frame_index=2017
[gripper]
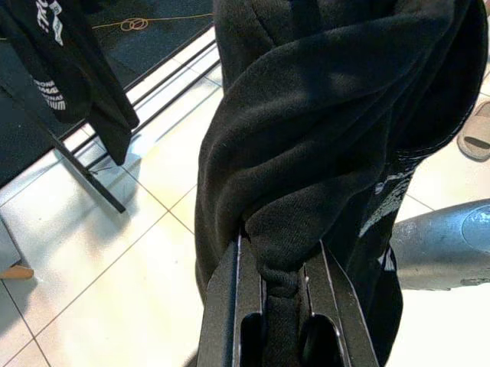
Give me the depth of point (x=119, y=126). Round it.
0.86 m
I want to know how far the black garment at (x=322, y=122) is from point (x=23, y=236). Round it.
1.20 m
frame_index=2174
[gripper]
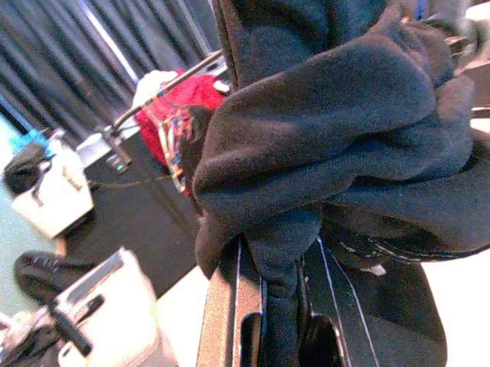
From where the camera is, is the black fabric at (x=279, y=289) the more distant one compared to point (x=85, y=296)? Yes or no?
no
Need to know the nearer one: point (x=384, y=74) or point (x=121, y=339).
point (x=384, y=74)
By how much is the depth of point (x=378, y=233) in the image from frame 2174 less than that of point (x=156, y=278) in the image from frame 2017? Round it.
0.82 m
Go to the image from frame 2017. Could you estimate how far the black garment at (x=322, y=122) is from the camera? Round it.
0.08 m
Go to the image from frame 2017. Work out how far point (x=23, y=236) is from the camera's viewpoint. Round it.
1.00 m
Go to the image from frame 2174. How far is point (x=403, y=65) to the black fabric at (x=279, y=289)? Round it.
0.06 m
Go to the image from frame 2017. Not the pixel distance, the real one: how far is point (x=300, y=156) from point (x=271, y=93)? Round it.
0.02 m
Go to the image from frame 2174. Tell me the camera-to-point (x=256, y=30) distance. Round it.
0.08 m
